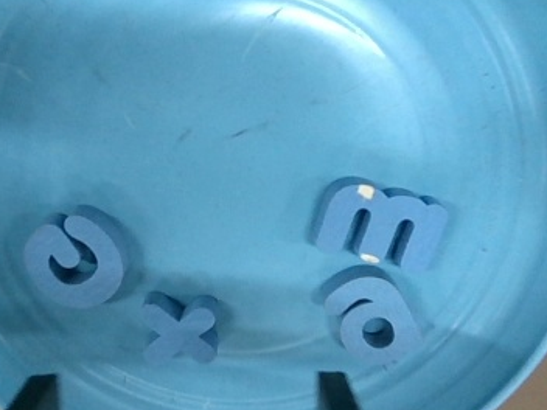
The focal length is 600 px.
I'd like the distance from the camera to the point at (185,33). Report lengths in centimeters. Round it.
The camera's distance to the point at (185,33) comes out to 17 cm.
What's the depth to the point at (386,84) (centimeters)? Round it.
Along the camera's viewing axis, the point at (386,84) is 17 cm out.
How far does the point at (207,401) lie from the point of view of this shot (centimeters)? Round it.
The photo places the point at (207,401) at a depth of 20 cm.
